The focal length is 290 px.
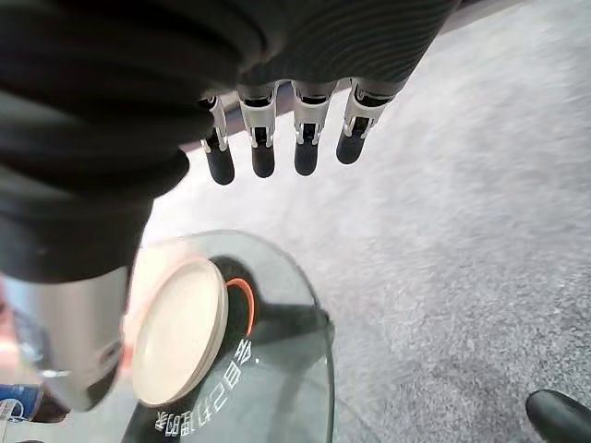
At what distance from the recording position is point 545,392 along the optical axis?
0.435 metres

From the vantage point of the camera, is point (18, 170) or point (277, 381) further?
point (277, 381)

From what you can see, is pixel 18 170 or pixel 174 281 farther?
pixel 174 281

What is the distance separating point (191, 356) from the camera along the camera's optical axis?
1.129ft

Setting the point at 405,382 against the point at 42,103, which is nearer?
the point at 42,103

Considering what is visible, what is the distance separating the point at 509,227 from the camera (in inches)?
22.19

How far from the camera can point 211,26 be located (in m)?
0.047

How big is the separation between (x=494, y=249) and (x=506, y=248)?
0.019m

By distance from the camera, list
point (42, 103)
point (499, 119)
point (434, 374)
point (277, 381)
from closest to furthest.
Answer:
point (42, 103), point (277, 381), point (434, 374), point (499, 119)

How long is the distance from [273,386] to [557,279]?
518 millimetres

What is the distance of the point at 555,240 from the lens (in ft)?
1.676

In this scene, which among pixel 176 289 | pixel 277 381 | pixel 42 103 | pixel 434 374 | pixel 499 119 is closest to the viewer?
pixel 42 103

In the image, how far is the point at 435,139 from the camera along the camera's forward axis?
0.737 m

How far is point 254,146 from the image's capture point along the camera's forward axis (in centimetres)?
16.8

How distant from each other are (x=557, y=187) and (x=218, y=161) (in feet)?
2.193

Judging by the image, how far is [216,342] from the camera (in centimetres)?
33.9

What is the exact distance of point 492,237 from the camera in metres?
0.574

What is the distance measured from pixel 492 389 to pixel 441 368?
0.256 ft

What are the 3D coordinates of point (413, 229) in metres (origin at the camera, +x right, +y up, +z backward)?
(0.310, 0.019, -0.681)

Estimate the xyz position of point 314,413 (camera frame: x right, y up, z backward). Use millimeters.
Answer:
(29, -149, -249)

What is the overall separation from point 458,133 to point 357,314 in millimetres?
498

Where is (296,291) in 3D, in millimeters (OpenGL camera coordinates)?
(18, -56, -307)

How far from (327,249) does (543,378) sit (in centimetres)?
48.5
